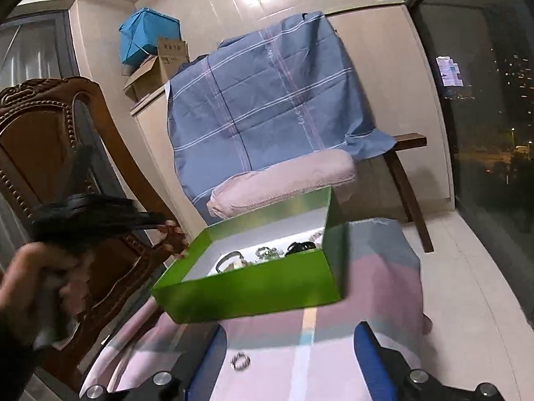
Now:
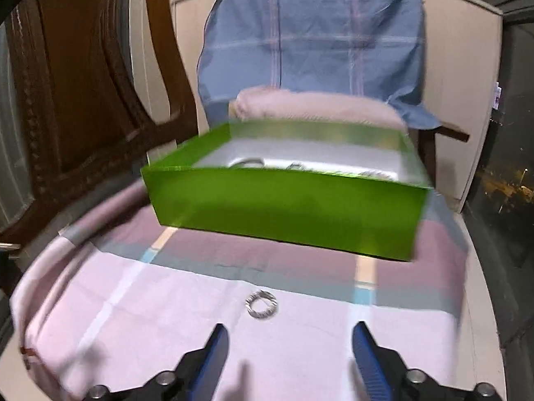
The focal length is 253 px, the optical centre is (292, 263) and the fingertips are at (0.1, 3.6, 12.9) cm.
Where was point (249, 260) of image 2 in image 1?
[234, 334]
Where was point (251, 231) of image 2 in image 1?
[235, 313]
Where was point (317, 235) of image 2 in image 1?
[277, 303]
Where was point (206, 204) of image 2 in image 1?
[202, 302]
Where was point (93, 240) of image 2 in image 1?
[131, 345]
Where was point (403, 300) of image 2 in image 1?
[334, 334]
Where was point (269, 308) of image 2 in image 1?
[244, 363]
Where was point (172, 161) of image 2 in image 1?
[170, 277]
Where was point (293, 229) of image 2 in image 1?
[261, 304]
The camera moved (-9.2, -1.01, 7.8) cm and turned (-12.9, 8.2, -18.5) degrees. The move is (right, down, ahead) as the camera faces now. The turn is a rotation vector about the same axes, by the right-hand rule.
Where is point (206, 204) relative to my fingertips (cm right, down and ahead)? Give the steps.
In image 1: (202, 302)
Lens distortion: too large to triangulate
Depth ≈ 22.6 cm
Right of the camera ≈ -8.1 cm
Down from the camera ≈ -5.6 cm
Offset = (right, down, depth) - fingertips = (-8.1, -5.6, 22.6) - (0.1, 3.6, 12.9) = (-8.2, -9.2, 9.7) cm
Would the fingertips close on that exact spot? no
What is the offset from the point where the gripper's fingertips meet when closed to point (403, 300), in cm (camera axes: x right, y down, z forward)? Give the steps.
In image 1: (334, 334)
Lens distortion: small
With the camera's turn undone = (334, 334) rotated by (12.9, -8.2, 18.5) degrees = (282, 279)
Parallax in x = 282 - 403 = -121 px
Pixels from centre = 282 - 292 = -10 px
Depth = (focal length · move right - pixels from centre · move ahead) / parallax = (253 · (-9.2) - (-10) · 7.8) / (-121) = (-2327.6 - (-78)) / (-121) = -2249.6 / (-121) = 18.6 cm
Right of the camera ≈ 8.8 cm
Down from the camera ≈ 2.9 cm
Offset = (right, down, depth) - fingertips = (8.8, 2.9, 18.6) - (0.1, 3.6, 12.9) = (8.7, -0.7, 5.7) cm
Would the fingertips close on that exact spot? no
